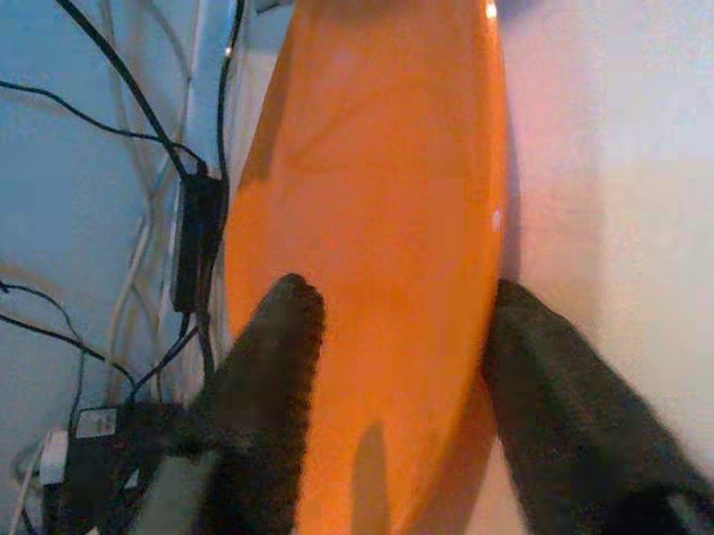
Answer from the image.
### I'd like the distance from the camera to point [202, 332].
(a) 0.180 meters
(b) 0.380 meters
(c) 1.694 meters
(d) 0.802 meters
b

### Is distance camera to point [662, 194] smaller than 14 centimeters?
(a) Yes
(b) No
a

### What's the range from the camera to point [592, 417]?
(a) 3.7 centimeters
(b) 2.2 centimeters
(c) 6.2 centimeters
c

